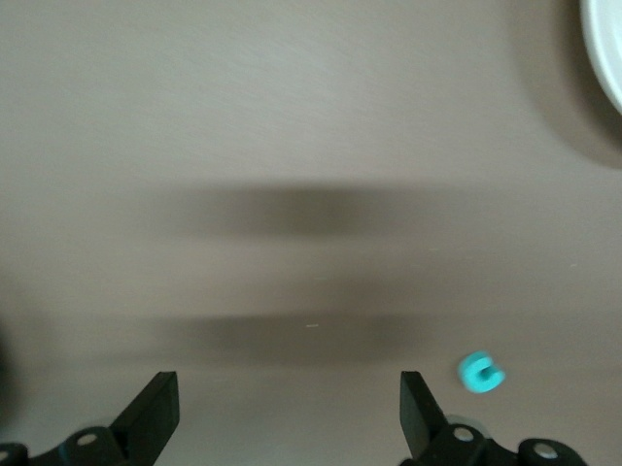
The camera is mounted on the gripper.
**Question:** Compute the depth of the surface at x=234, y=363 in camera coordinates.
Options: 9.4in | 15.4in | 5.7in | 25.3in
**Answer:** 9.4in

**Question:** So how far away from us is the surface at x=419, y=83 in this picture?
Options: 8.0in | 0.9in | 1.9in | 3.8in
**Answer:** 8.0in

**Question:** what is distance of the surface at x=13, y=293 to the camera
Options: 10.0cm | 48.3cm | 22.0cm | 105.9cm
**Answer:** 22.0cm

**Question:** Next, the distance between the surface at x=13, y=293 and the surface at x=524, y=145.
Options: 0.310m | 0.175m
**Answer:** 0.310m

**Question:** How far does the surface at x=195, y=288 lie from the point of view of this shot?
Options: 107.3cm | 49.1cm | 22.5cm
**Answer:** 22.5cm

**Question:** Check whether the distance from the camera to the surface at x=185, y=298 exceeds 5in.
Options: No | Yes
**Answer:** Yes

